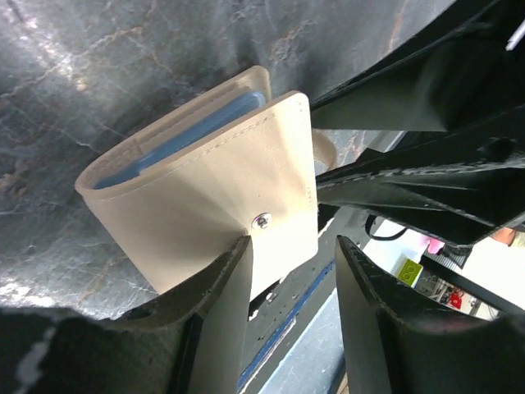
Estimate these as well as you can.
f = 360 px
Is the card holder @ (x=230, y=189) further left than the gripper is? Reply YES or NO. YES
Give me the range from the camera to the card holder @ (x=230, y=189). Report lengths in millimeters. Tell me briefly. The camera is 123 millimeters from the card holder @ (x=230, y=189).
